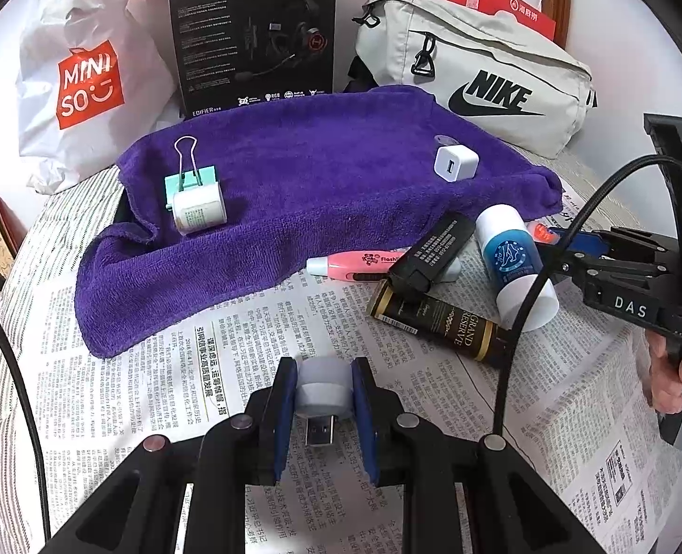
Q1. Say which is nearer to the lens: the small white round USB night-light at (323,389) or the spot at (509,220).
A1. the small white round USB night-light at (323,389)

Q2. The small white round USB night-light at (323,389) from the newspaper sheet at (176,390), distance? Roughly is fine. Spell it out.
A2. seven centimetres

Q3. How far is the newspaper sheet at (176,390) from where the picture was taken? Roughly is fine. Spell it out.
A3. eleven centimetres

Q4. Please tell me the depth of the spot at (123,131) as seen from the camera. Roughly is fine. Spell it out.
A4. twenty-three centimetres

